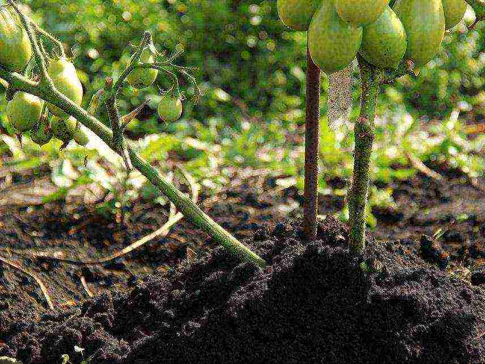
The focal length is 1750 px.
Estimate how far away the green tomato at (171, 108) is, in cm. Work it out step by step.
Edge pixels: (156, 109), (183, 109)
Actual size ~ 2.3 cm
Size in pixels = 183 - 156 = 27 px
Distance from the camera = focal length * actual size / size in pixels = 1750 * 2.3 / 27 = 149.1 cm
